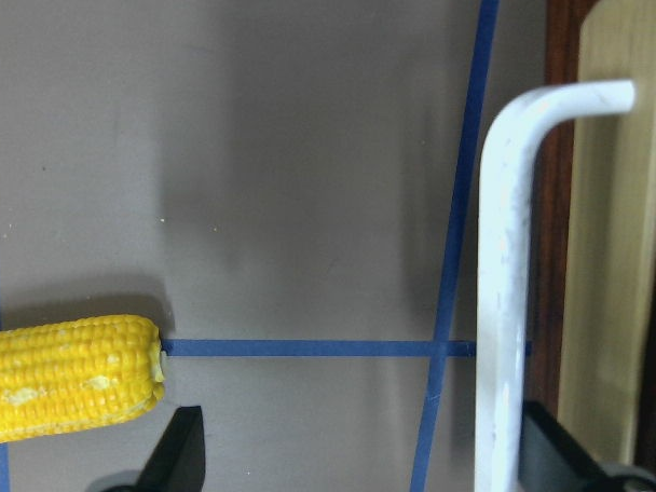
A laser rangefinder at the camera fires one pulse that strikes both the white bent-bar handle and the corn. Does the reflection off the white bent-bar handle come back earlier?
yes
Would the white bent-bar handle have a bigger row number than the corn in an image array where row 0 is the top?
no
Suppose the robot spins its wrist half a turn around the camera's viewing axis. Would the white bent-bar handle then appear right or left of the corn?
left
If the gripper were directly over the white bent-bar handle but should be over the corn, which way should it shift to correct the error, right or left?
left
